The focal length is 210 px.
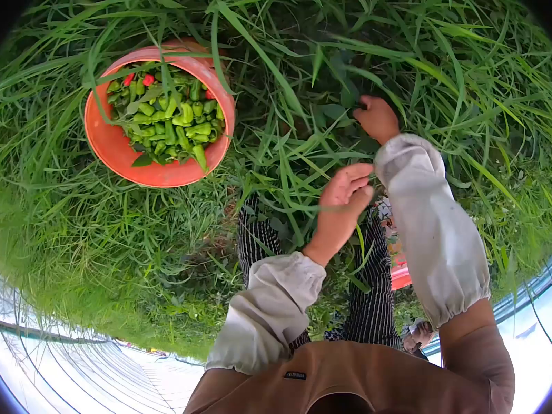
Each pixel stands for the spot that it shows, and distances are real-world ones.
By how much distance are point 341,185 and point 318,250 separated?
10.1 centimetres

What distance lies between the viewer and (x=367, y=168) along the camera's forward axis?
31.1 cm

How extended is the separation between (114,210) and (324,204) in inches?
26.25

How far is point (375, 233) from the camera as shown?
0.629 m

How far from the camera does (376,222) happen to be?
2.117ft

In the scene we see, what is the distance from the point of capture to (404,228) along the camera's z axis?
0.275 meters

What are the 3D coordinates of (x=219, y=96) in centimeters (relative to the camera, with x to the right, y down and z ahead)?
(-9.3, -18.3, 30.8)

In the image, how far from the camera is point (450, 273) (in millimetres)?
173

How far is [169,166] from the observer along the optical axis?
464 mm

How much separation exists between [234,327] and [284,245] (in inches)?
11.79

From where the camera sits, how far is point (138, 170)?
41.8 cm

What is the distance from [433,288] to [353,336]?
1.172 feet

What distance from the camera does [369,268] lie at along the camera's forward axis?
1.786 feet

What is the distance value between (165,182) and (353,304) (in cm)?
58.2

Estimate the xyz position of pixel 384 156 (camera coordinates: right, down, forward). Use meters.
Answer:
(0.169, -0.079, 0.294)

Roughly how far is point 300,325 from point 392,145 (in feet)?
1.080

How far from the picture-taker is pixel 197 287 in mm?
1006

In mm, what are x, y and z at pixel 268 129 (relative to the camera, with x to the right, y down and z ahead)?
(-14, -147, 388)
